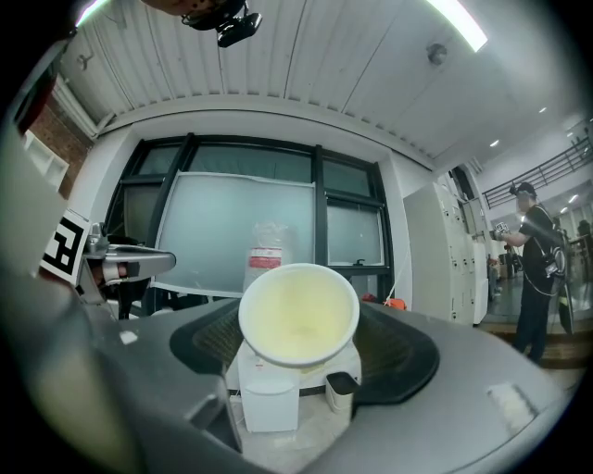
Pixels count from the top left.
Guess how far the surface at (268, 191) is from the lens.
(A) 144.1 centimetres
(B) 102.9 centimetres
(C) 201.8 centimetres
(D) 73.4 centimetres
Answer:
A
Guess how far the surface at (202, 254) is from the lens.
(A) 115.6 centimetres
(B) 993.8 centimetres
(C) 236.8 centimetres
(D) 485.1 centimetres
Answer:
A
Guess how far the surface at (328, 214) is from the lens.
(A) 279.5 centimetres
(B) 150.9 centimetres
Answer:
B
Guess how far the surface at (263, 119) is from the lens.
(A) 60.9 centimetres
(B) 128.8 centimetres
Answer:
B
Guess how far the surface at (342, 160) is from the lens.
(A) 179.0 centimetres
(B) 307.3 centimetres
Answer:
A
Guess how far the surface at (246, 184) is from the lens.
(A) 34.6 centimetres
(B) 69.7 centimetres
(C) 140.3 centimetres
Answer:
C
